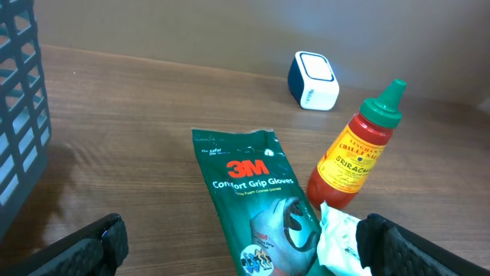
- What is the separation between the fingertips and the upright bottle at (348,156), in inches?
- 9.1 inches
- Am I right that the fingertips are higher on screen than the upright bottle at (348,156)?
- no
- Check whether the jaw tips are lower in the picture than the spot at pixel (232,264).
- no
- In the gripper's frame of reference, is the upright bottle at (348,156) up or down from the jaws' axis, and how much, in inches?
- down by 3.0 inches
